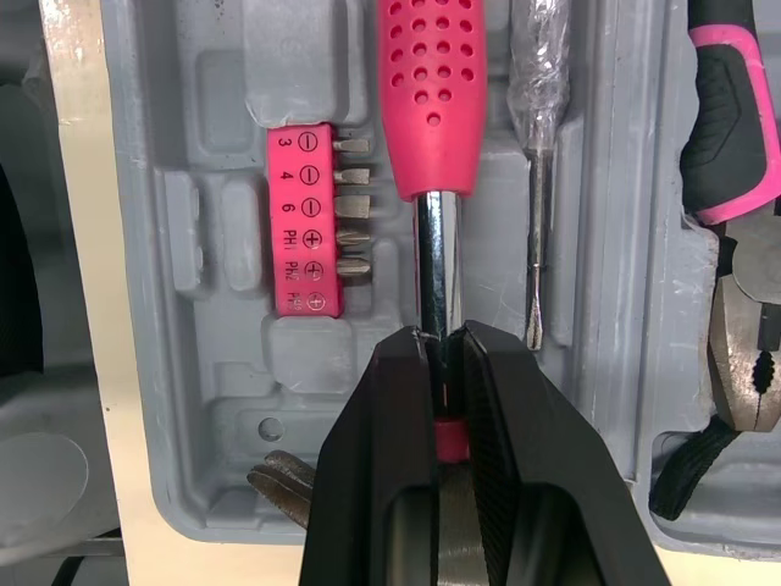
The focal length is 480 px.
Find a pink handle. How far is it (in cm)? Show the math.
Position in the image: (432, 39)
Opposite edges: (381, 100), (485, 98)
Apparent size = sqrt((485 - 381)^2 + (100 - 98)^2) = 104 px
Actual size: about 2.1 cm
Distance from the camera = focal length * actual size / apparent size = 480 * 2.1 / 104 = 9.7 cm
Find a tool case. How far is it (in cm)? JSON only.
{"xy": [242, 381], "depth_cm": 13.3}
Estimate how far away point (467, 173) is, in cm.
9.8
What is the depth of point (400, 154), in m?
0.097
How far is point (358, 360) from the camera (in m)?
0.125
